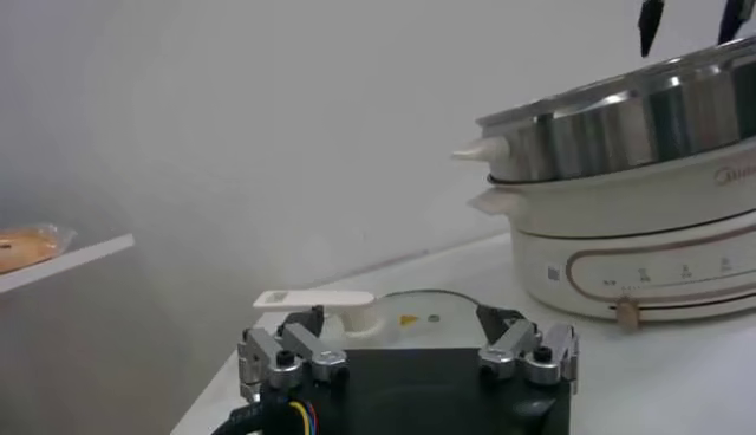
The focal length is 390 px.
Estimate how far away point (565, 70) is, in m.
0.69
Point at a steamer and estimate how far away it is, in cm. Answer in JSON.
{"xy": [616, 124], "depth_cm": 30.8}
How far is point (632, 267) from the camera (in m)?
0.33
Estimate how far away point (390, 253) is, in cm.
78.3
